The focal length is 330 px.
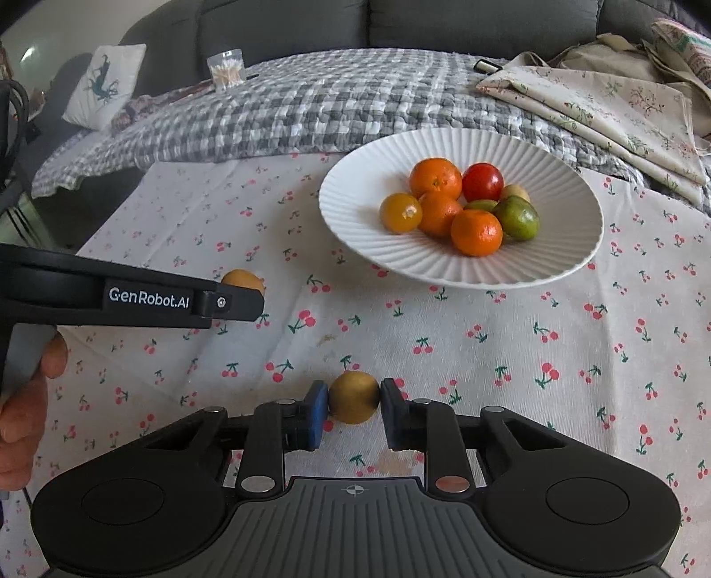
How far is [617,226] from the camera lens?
0.229 meters

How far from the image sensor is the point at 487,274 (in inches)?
6.90

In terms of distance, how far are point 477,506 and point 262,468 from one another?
0.044 meters

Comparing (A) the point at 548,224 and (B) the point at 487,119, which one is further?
(B) the point at 487,119

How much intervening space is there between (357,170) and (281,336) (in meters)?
0.156

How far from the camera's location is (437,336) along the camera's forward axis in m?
0.193

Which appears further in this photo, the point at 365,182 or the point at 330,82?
the point at 330,82

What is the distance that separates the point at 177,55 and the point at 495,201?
1.214 meters

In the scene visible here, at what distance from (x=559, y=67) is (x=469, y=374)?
0.589 metres

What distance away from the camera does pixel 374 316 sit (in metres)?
0.210

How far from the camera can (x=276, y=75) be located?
49.5 centimetres

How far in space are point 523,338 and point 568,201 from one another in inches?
4.89

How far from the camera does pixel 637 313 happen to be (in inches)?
6.84

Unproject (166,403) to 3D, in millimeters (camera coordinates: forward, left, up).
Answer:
(187, 126, -64)

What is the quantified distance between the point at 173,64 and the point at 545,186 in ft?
4.050

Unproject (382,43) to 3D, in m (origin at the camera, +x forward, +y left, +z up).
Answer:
(0.637, -0.064, 0.662)

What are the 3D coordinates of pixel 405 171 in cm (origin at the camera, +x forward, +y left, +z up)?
(27.9, -4.3, 12.2)

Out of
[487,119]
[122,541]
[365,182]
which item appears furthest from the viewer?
[487,119]

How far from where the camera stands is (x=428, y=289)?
0.715 feet

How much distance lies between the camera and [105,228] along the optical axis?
364 millimetres

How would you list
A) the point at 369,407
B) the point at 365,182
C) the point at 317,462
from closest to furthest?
the point at 369,407
the point at 317,462
the point at 365,182

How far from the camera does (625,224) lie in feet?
0.741

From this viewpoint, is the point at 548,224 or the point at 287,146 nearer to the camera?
the point at 548,224
